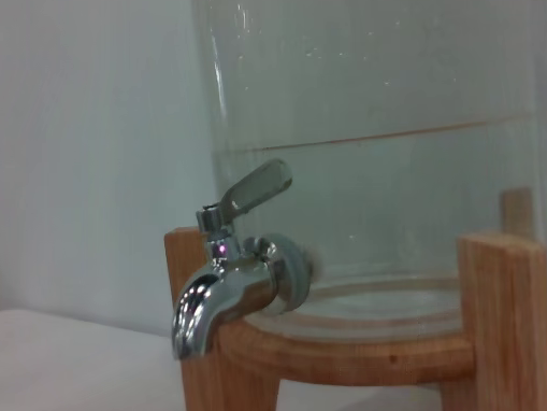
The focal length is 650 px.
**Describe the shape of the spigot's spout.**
The spout is a tube that curves downward toward its open end.

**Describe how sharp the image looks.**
The image looks somewhat soft and grainy rather than crisp.

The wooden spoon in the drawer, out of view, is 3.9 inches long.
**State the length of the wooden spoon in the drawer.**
The wooden spoon in the drawer is 3.9 inches long.

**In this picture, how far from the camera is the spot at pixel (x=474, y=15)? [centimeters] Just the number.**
26.4

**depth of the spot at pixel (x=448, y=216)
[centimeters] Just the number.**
25.9

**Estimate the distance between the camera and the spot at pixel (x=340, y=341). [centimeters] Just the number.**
25.8

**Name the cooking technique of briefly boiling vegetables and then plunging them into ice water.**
Blanching

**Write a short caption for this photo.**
A clear drink dispenser with a shiny metal spigot sits on a wooden stand.

